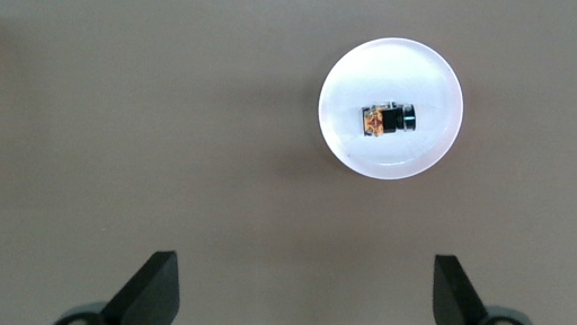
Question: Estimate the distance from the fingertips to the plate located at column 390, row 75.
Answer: 42.5 centimeters

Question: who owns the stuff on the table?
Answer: can't tell from the photo

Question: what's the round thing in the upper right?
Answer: a white plate

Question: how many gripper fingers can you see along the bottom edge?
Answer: there are two gripper fingers.

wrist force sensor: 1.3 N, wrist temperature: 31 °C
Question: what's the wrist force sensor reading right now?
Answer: 1.3 N

